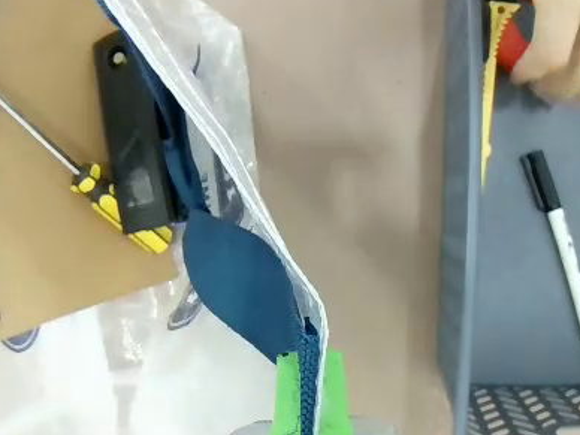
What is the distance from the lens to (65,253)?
28.7 cm

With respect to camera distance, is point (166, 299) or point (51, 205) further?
point (166, 299)

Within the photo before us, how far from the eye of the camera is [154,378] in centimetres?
37.9

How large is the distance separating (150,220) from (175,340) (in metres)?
0.12

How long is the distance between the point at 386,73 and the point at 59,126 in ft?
0.71

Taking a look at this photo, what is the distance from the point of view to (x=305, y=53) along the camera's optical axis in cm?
36.9

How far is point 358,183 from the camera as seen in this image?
36.4 centimetres

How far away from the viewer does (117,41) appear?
28.7 centimetres

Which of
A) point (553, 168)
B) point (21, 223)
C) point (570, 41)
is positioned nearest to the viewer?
point (570, 41)

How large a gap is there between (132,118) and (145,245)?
0.285 ft

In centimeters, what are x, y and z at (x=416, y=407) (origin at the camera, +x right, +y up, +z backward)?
(8.8, -13.3, -35.6)

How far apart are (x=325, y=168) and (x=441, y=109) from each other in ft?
0.29

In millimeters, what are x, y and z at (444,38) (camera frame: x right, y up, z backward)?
(107, 129, -358)

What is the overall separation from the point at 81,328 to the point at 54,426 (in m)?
0.09

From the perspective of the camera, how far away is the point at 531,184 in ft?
1.13

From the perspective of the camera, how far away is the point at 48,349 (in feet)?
1.28

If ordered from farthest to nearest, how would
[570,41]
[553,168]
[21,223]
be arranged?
[553,168] → [21,223] → [570,41]

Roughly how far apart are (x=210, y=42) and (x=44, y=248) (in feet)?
0.59

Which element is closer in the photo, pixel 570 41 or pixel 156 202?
pixel 570 41

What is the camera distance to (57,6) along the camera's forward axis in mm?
269

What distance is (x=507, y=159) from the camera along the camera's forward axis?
1.153 ft

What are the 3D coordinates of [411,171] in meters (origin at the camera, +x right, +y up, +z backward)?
(0.082, 0.032, -0.360)

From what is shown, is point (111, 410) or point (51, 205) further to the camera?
point (111, 410)
